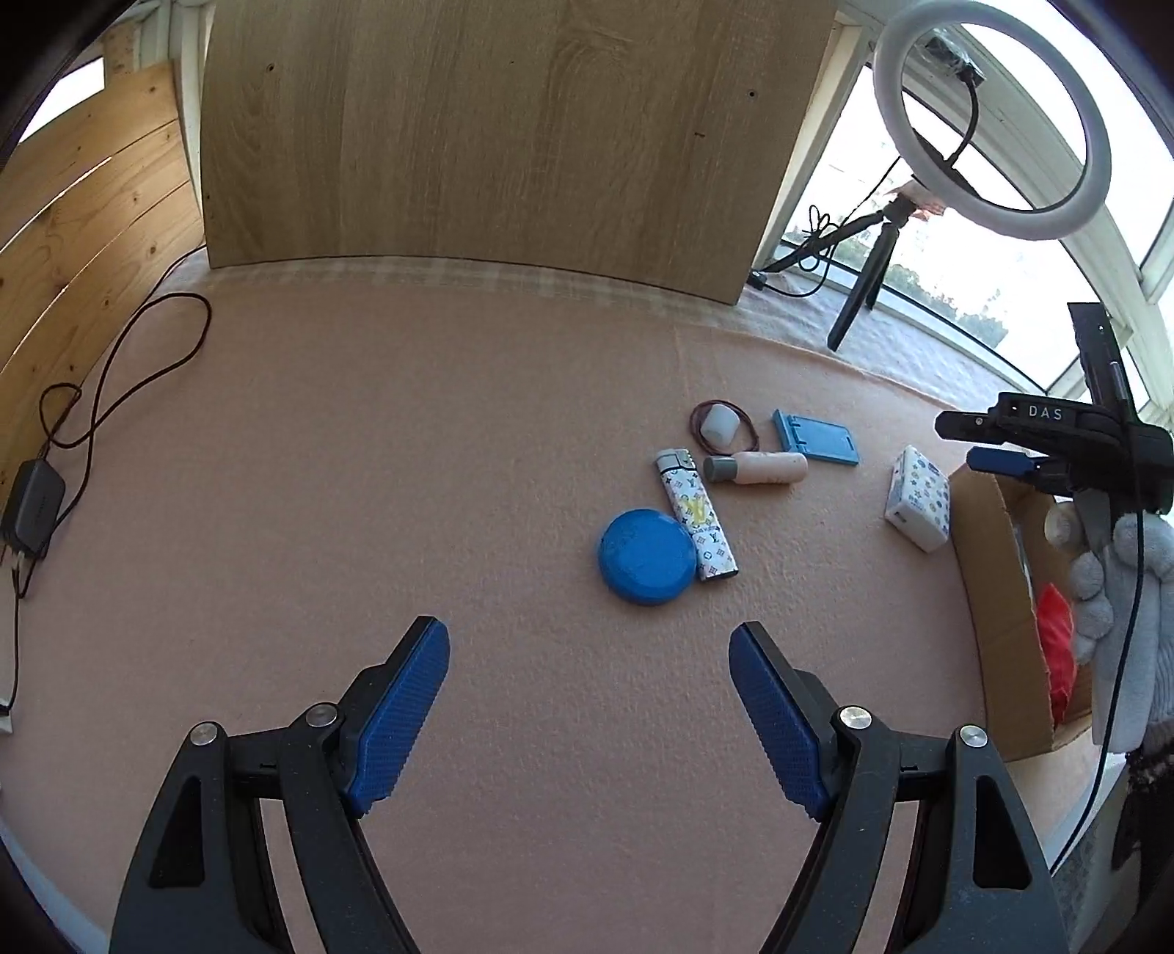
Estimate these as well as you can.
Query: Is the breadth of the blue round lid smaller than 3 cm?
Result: No
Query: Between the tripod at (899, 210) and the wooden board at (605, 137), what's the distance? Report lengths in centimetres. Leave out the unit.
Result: 31
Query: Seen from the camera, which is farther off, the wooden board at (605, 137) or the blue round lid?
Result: wooden board
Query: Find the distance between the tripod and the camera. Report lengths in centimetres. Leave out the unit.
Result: 31
